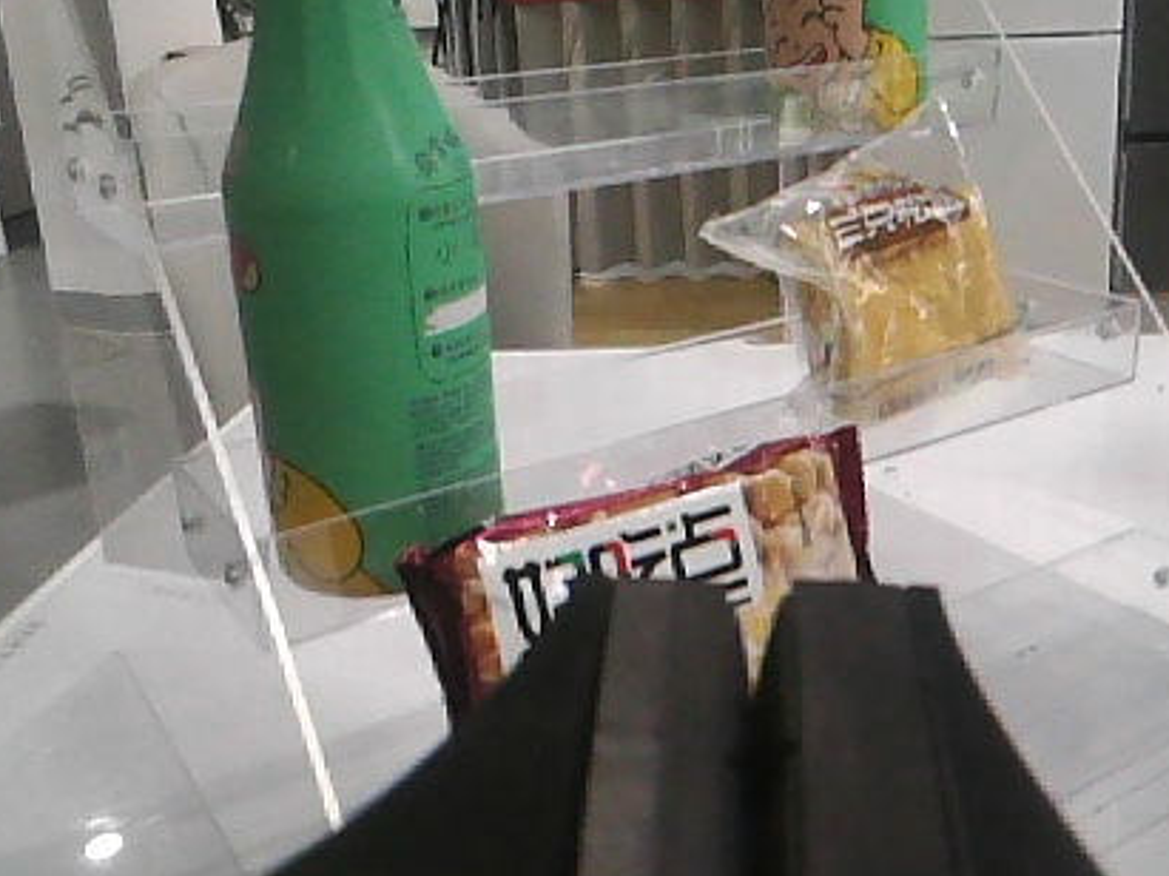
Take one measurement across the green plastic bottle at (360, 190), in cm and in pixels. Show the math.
Real size ≈ 6.2 cm
Endpoints: (225, 208), (471, 176)
Size in the image = sqrt((471 - 225)^2 + (208 - 176)^2) = 248 px
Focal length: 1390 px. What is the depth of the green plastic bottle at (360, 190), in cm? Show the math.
Distance from the camera = focal length * real size / size in the image = 1390 * 6.2 / 248 = 34.8 cm
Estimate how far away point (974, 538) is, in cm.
63.6
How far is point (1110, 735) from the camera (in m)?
0.483
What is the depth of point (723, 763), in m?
0.092
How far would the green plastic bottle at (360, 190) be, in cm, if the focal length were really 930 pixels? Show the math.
Distance from the camera = focal length * real size / size in the image = 930 * 6.2 / 248 = 23.2 cm
